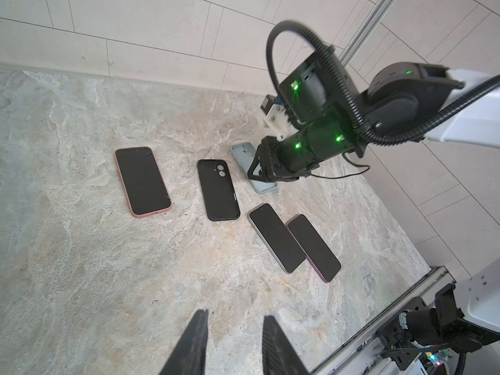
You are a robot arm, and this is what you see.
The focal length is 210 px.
Counting pixel columns from the left edge, does the pink-edged phone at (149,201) come before the middle column? yes
If one sentence says the pink-edged phone is not left of centre and another says the pink-edged phone is not right of centre, which sentence is correct, the second or the first? the second
